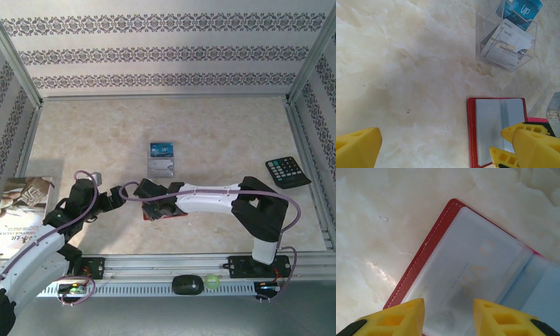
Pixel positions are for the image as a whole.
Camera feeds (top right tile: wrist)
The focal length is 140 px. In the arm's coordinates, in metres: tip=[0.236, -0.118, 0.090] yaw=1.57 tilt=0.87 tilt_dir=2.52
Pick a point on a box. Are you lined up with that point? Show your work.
Box: at (483, 52)
Spot straight below the gripper: (407, 126)
Offset right in the image ≈ 0.116 m
Offset up in the image ≈ 0.115 m
Image right, in the arm's axes = (cos(yaw), sin(yaw)) = (cos(1.57), sin(1.57)) = (0.001, 1.000)
Image up, in the arm's axes = (-sin(yaw), cos(yaw)) = (-1.000, 0.001)
Move = offset right × image right + offset up × image up = 0.116 × (0.001, 1.000) + 0.115 × (-1.000, 0.001) = (-0.115, 0.116) m
Goal = tip + move = (0.236, -0.118) + (-0.115, 0.116) = (0.121, -0.002) m
Length of the move = √((-0.115)² + 0.116²) = 0.163 m
Lined up (within 0.02 m)? 0.163 ≥ 0.02, so no
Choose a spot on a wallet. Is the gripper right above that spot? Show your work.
Wallet: at (490, 122)
Spot straight below the gripper: (407, 126)
Offset right in the image ≈ 0.130 m
Offset up in the image ≈ 0.002 m
Image right, in the arm's axes = (cos(yaw), sin(yaw)) = (cos(1.57), sin(1.57)) = (0.001, 1.000)
Image up, in the arm's axes = (-sin(yaw), cos(yaw)) = (-1.000, 0.001)
Move = offset right × image right + offset up × image up = 0.130 × (0.001, 1.000) + 0.002 × (-1.000, 0.001) = (-0.002, 0.130) m
Goal = tip + move = (0.236, -0.118) + (-0.002, 0.130) = (0.234, 0.012) m
Length of the move = √((-0.002)² + 0.130²) = 0.130 m
Lined up (within 0.02 m)? 0.130 ≥ 0.02, so no
